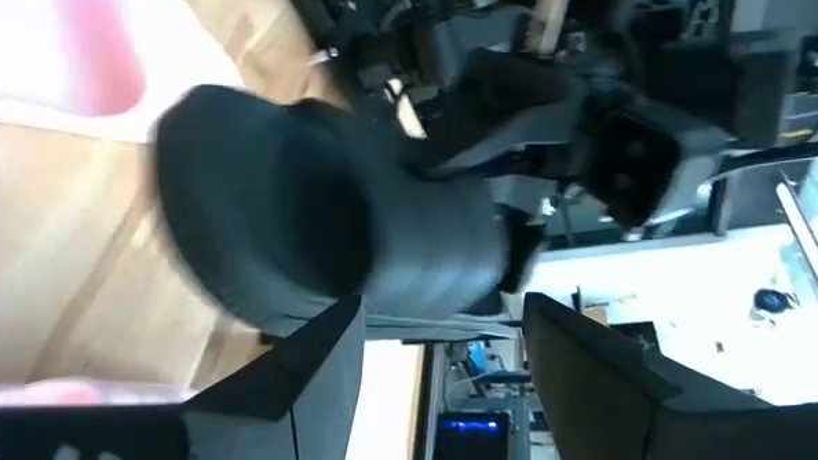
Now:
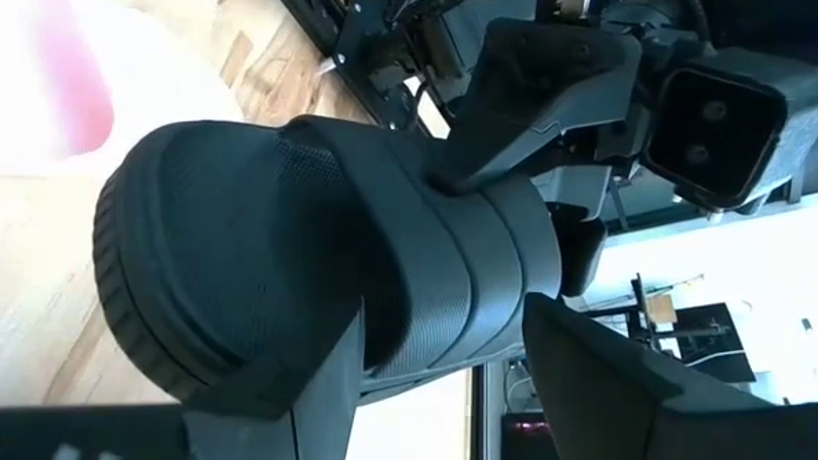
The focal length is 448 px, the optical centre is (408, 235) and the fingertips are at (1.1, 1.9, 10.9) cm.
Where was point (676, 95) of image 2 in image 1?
[610, 132]
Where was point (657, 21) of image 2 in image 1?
[605, 71]
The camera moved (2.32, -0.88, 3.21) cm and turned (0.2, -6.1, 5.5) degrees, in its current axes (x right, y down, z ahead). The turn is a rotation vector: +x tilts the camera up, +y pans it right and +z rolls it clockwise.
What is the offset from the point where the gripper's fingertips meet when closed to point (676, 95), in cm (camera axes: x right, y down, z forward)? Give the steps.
In image 1: (610, 132)
Lens distortion: too large to triangulate
Estimated depth ≈ 17.1 cm
Right of the camera ≈ 10.4 cm
Down from the camera ≈ -5.4 cm
Offset = (right, down, depth) − fingertips = (10.4, -5.4, 17.1) − (1.1, 1.9, 10.9) = (9.3, -7.3, 6.2) cm
Is that point where the fingertips would close? no
